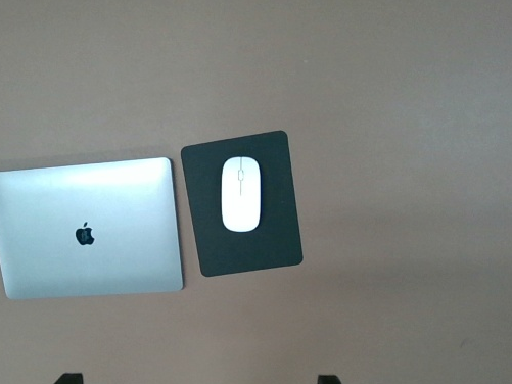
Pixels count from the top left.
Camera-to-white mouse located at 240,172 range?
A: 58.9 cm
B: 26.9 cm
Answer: A
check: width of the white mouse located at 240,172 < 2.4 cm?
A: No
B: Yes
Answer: A
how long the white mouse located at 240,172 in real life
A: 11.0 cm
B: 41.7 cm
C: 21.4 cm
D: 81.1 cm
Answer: A
